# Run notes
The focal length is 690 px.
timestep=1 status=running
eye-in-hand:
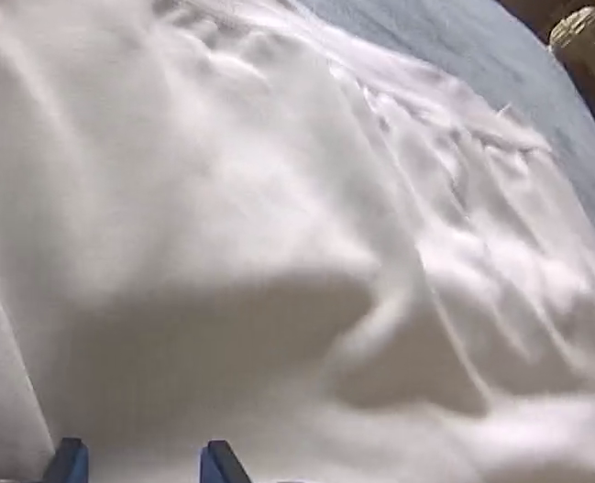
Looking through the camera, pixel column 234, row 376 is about 197 mm away.
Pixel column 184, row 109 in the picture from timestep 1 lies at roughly 252 mm from the camera.
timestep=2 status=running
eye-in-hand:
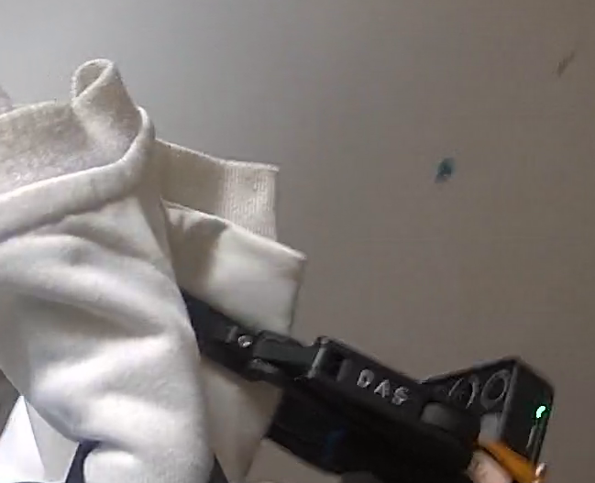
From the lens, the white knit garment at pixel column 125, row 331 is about 132 mm away.
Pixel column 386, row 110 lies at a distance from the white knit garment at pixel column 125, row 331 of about 1466 mm.
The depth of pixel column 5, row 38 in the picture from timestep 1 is 223 mm.
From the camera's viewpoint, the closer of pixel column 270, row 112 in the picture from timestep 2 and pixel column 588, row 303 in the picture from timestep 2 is pixel column 270, row 112 in the picture from timestep 2.
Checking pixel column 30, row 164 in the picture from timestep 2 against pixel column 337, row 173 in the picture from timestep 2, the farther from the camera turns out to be pixel column 337, row 173 in the picture from timestep 2.
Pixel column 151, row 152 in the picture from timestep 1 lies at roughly 228 mm from the camera.
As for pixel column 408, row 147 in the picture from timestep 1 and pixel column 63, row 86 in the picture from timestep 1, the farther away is pixel column 408, row 147 in the picture from timestep 1.
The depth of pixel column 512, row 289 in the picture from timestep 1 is 355 mm.
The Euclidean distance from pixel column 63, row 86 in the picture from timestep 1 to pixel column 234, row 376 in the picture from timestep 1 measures 117 mm.
